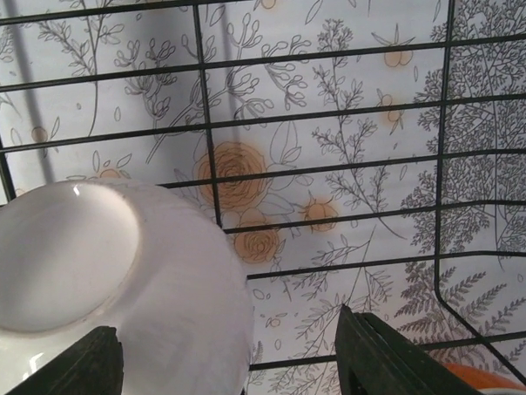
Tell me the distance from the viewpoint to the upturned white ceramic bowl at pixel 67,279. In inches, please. roughly 4.0 in
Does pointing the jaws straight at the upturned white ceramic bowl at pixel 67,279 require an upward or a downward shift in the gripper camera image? up
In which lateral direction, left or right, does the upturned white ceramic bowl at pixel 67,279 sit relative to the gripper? left
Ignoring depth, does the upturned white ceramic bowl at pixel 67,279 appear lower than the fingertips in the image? no
